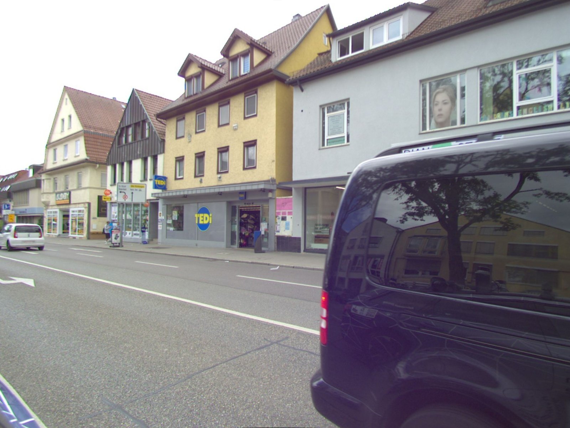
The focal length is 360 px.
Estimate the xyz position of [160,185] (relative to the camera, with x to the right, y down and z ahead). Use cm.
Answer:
(-840, -189, 2388)

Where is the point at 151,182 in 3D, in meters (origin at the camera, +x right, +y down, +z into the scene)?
(-9.64, -2.17, 25.47)

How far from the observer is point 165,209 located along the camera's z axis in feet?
79.3

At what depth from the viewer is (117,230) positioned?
26.2 meters

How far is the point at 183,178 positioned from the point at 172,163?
177 centimetres

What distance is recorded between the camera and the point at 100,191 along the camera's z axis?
33.4 meters

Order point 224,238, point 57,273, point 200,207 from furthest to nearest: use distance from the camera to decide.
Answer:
point 200,207 > point 224,238 > point 57,273

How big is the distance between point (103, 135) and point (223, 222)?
21603 mm

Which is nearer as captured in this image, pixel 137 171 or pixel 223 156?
pixel 223 156

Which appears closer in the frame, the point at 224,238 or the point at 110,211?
the point at 224,238

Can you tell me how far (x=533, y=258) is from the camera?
2459 mm

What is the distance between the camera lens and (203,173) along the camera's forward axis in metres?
21.9

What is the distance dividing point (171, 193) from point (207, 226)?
3386mm

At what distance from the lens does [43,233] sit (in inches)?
740

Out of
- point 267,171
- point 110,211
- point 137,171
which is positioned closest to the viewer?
point 267,171

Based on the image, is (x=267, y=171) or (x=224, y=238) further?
(x=224, y=238)

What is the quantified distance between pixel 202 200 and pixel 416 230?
20458 mm

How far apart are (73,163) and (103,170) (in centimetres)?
431

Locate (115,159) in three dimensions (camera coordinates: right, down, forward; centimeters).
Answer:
(-1407, -437, 2926)

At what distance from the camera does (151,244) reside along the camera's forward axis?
996 inches

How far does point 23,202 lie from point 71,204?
30.4m

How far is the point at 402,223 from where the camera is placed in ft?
5.59

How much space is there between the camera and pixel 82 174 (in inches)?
1334
